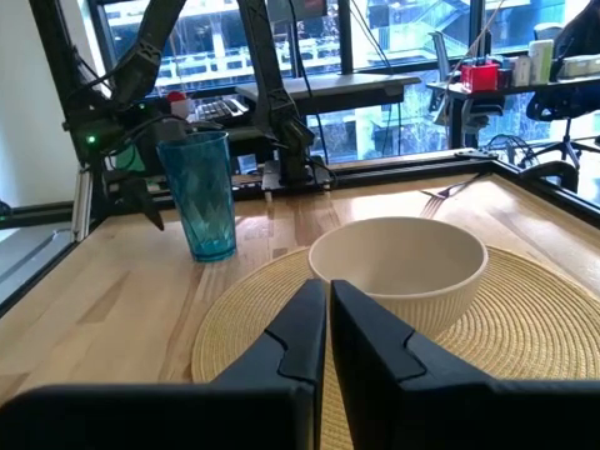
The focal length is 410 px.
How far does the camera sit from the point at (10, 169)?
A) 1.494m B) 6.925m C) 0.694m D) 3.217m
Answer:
D
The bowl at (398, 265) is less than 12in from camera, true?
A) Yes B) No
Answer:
B
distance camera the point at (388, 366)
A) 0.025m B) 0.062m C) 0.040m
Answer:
B
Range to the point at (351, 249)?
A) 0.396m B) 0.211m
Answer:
A
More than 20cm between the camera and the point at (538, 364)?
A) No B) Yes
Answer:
B
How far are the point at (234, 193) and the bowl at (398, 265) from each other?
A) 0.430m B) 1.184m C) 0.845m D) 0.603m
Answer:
A
